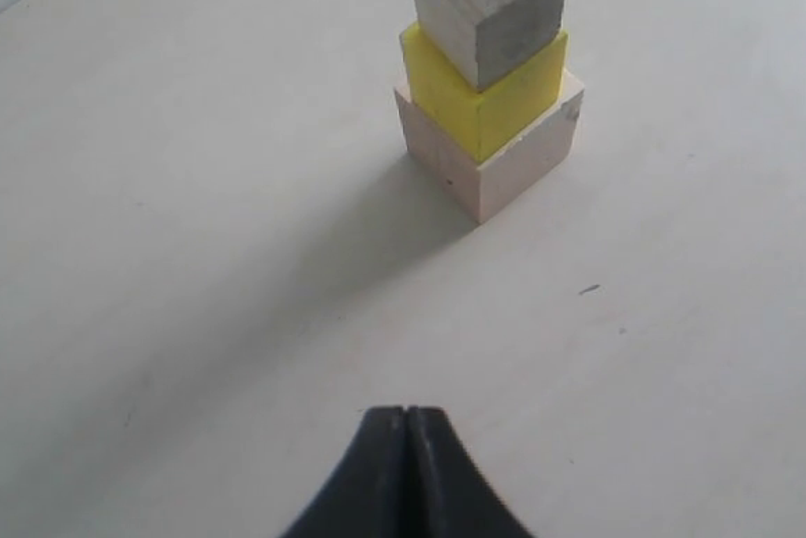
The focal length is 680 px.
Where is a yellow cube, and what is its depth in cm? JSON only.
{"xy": [482, 120], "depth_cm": 34.3}
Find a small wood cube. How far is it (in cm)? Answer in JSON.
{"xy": [485, 188], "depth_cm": 41.1}
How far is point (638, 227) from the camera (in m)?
0.442
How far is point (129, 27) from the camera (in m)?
0.540
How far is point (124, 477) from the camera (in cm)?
42.9
